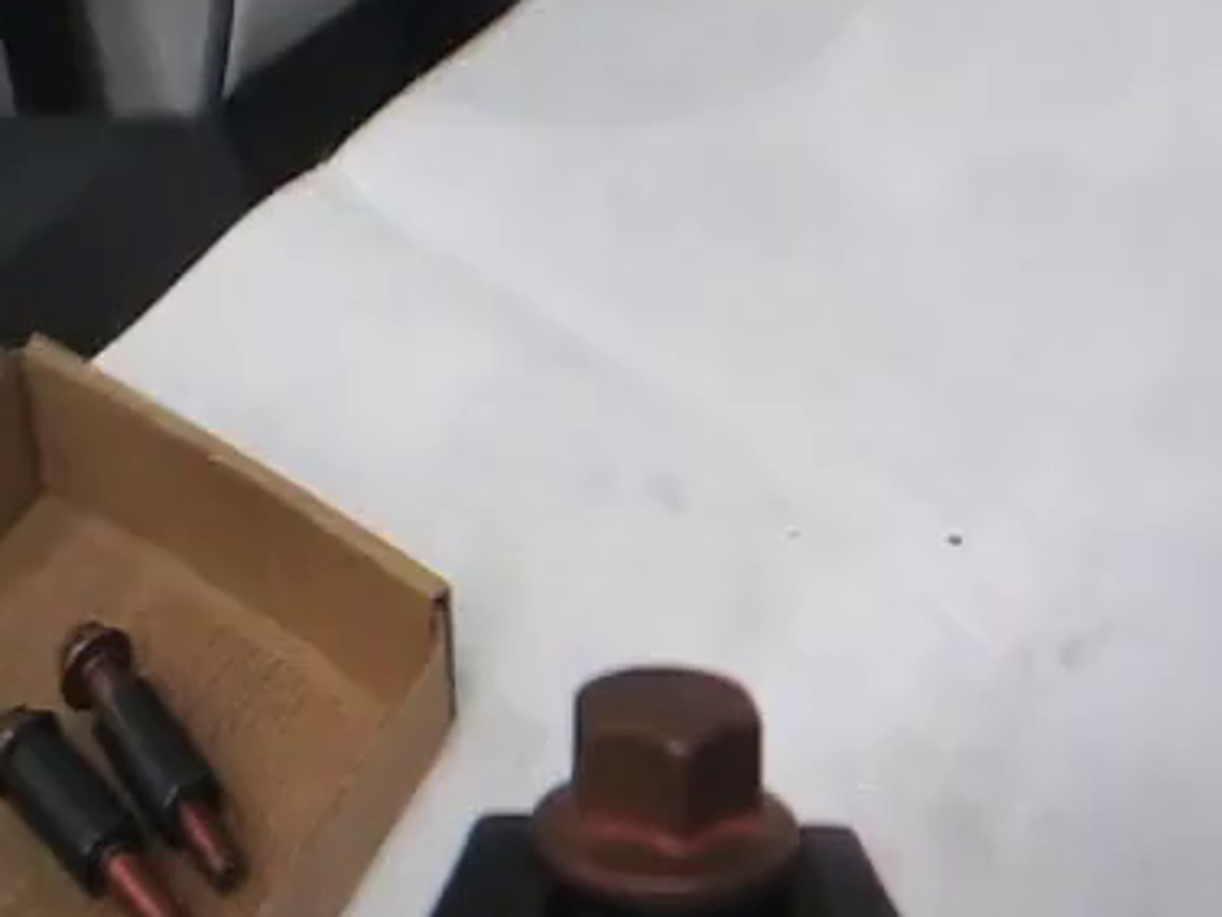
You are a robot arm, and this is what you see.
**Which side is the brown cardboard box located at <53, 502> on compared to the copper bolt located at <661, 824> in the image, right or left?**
Left

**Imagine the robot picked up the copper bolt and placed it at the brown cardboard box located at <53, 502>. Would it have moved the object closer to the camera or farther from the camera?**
Farther

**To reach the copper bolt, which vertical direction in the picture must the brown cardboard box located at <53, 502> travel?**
Down

